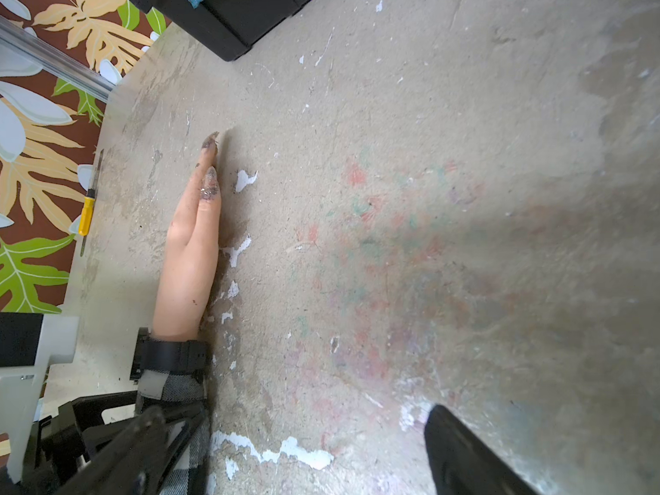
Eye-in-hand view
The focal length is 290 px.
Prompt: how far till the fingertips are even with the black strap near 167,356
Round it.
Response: 11 centimetres or so.

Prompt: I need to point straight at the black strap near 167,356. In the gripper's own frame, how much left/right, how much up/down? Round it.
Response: To line the gripper up with the black strap near 167,356 in its own frame, it should move 10 centimetres to the left and 8 centimetres down.

